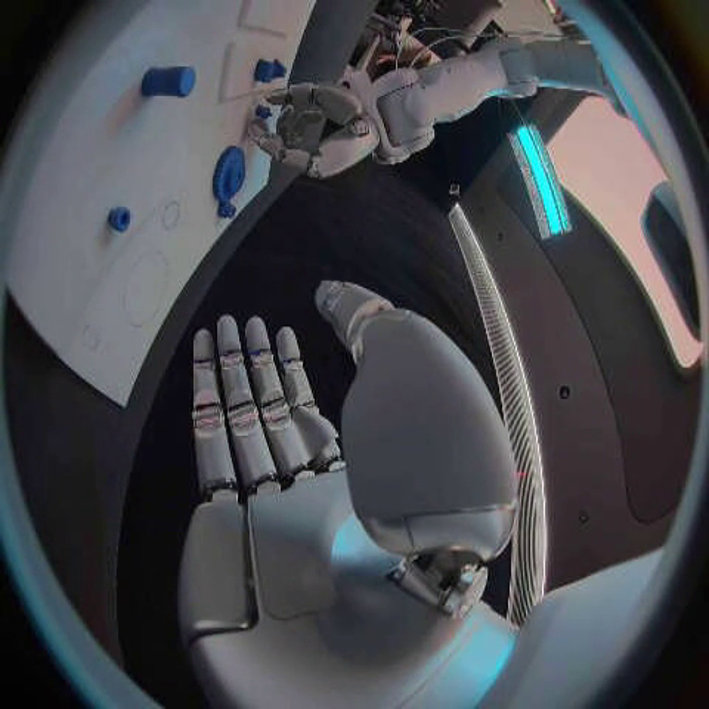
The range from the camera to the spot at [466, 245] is 2.32 meters.
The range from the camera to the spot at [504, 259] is 1.68 meters.
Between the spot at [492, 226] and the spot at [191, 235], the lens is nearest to the spot at [191, 235].
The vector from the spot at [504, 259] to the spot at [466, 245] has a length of 0.74 meters.
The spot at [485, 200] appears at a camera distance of 2.01 meters.
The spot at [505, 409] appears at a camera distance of 1.40 meters.
